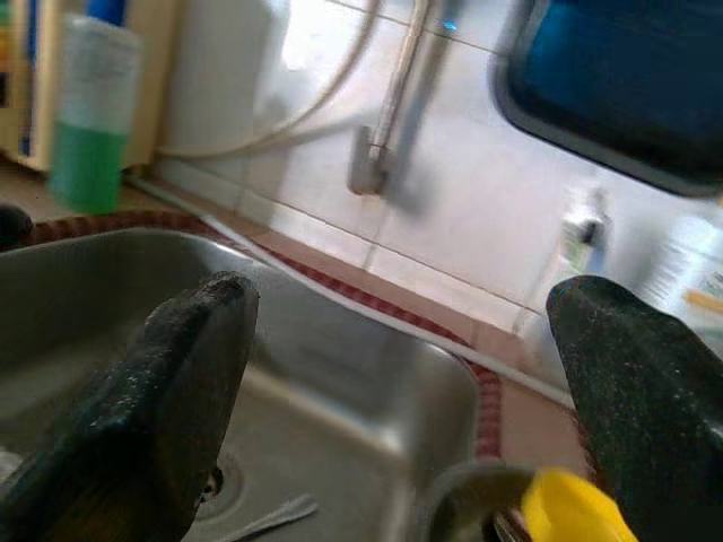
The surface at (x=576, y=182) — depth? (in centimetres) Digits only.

46.1

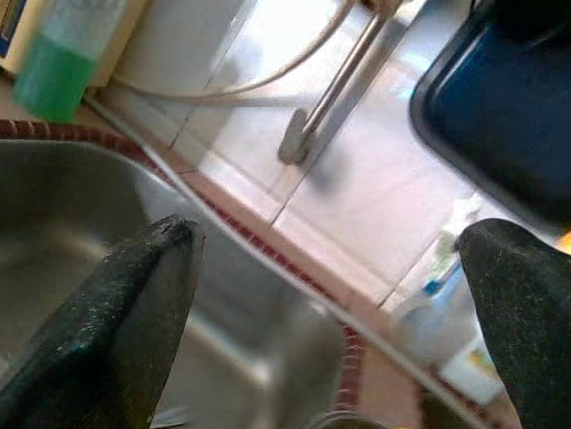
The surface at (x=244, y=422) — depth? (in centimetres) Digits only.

44.1

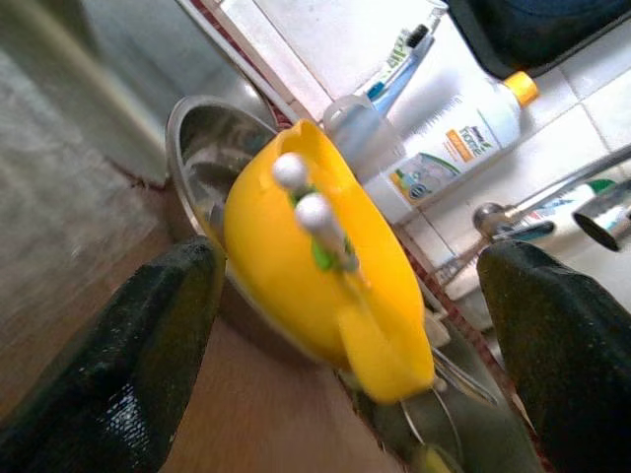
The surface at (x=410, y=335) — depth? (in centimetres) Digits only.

16.9

